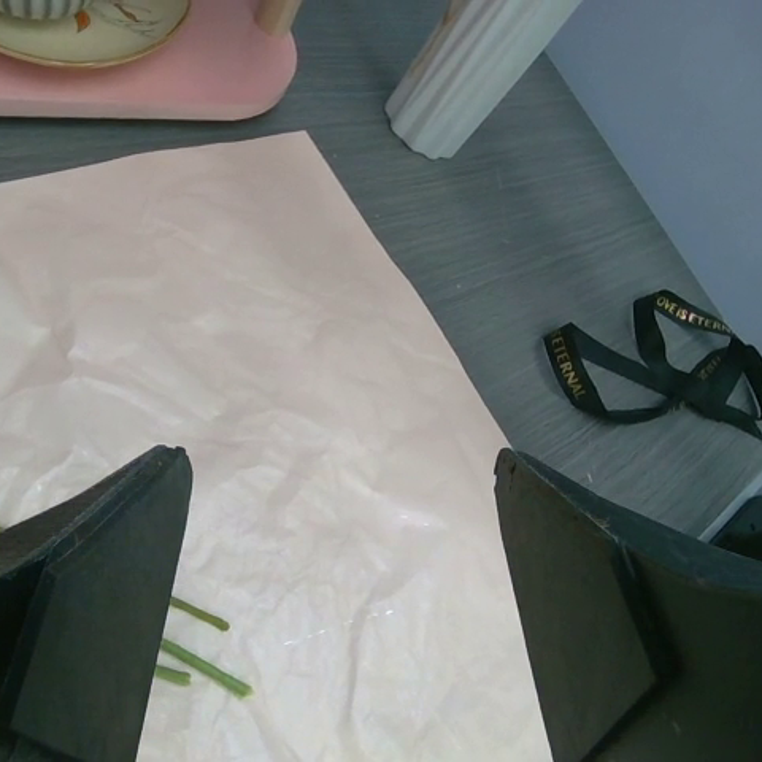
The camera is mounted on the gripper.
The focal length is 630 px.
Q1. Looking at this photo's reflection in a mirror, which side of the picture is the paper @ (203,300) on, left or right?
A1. right

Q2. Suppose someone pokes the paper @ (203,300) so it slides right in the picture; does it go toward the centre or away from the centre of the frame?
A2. toward the centre

